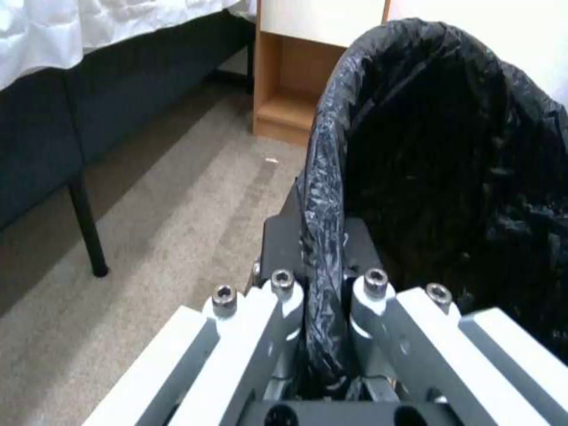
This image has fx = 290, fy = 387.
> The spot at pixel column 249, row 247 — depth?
about 70.1 cm
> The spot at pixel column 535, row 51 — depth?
about 107.9 cm
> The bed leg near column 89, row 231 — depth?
about 55.4 cm
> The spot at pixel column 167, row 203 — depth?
about 77.5 cm
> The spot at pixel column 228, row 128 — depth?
about 110.0 cm
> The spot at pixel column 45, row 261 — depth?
about 60.8 cm
